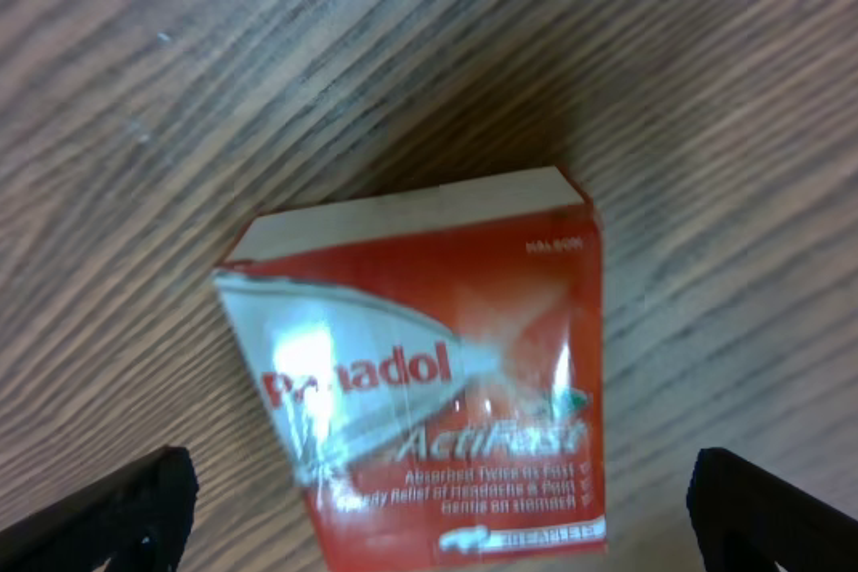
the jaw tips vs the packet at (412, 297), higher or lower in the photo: lower
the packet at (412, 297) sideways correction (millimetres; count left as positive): 4
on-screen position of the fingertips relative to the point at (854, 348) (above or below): below
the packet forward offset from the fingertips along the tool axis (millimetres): 14
